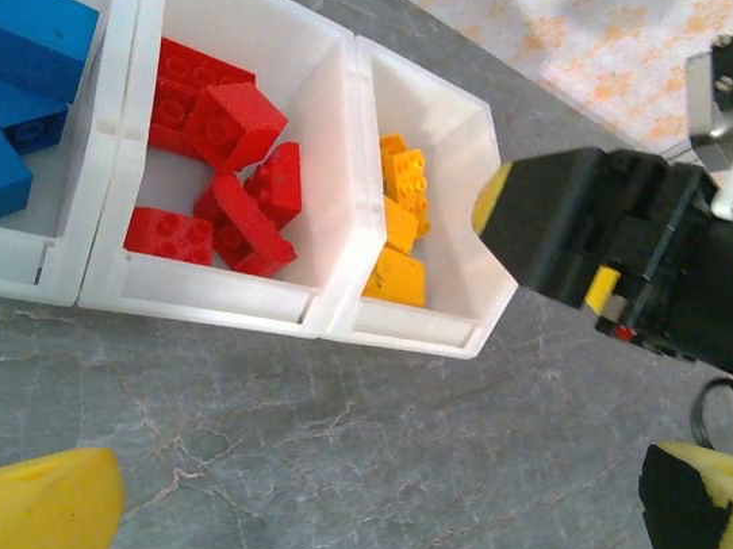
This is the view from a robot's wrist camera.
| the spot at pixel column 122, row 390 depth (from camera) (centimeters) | 25.0 |
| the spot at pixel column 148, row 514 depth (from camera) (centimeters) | 23.7 |
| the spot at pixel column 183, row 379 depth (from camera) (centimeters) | 26.9 |
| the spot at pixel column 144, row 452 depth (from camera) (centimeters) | 24.6 |
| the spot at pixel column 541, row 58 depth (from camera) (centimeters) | 65.3 |
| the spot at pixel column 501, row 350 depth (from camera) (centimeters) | 42.1 |
